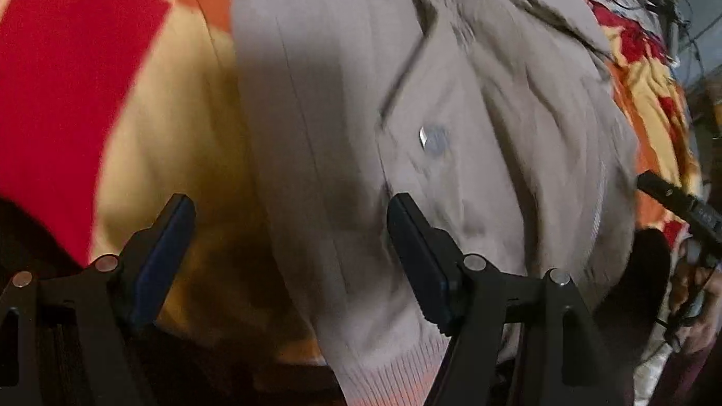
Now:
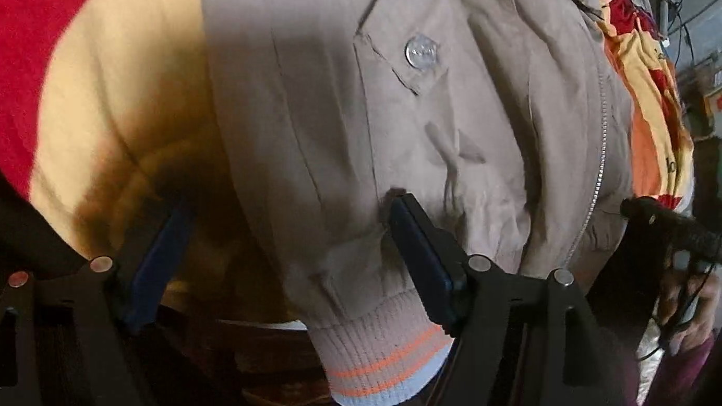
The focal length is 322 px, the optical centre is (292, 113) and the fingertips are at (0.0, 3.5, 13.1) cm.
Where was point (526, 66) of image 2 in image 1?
[531, 140]
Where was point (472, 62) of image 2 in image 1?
[482, 135]
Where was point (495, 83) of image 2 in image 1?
[503, 153]
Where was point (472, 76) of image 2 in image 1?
[482, 149]
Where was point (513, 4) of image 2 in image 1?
[524, 77]
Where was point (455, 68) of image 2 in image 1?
[464, 149]
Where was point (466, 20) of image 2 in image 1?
[479, 91]
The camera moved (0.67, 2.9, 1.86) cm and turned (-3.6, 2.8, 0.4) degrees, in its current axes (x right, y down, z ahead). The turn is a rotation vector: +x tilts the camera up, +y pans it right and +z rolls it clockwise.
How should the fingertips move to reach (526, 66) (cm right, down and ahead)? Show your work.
Same point in image 1: (531, 140)
Lens distortion: too large to triangulate
Estimated depth ≈ 13.6 cm
Right of the camera ≈ 12.4 cm
Down from the camera ≈ -2.5 cm
Offset = (right, down, depth) - fingertips = (12.4, -2.5, 13.6) - (0.0, 3.5, 13.1) = (12.4, -6.0, 0.5) cm
Between the fingers? no
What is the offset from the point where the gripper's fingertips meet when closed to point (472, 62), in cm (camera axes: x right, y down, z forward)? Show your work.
Same point in image 1: (482, 135)
Lens distortion: too large to triangulate
Estimated depth ≈ 15.2 cm
Right of the camera ≈ 9.7 cm
Down from the camera ≈ -2.7 cm
Offset = (right, down, depth) - fingertips = (9.7, -2.7, 15.2) - (0.0, 3.5, 13.1) = (9.7, -6.2, 2.1) cm
Between the fingers? no
